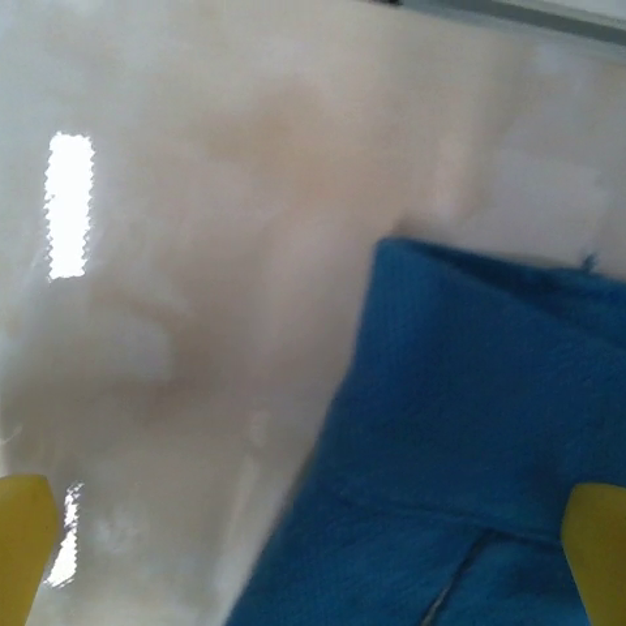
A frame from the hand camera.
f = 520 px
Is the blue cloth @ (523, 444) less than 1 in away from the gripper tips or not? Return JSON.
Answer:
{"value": false}
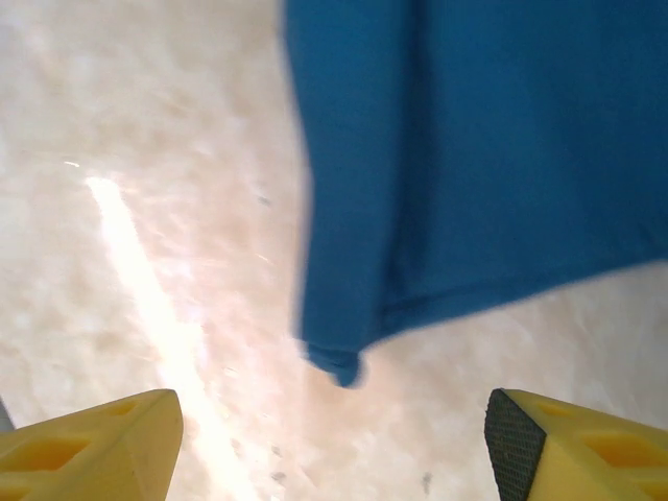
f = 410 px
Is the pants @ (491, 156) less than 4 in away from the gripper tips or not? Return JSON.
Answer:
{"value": false}
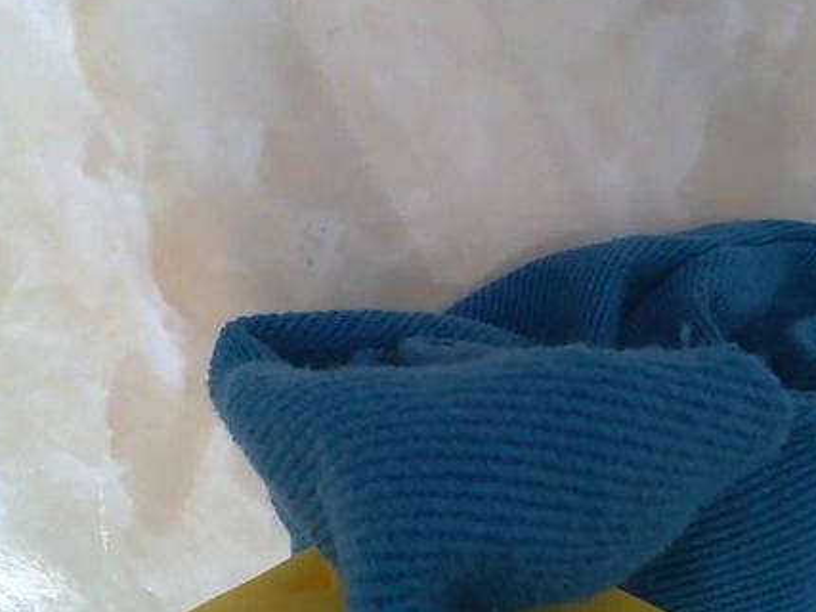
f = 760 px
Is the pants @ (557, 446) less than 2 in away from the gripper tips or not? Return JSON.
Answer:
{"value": true}
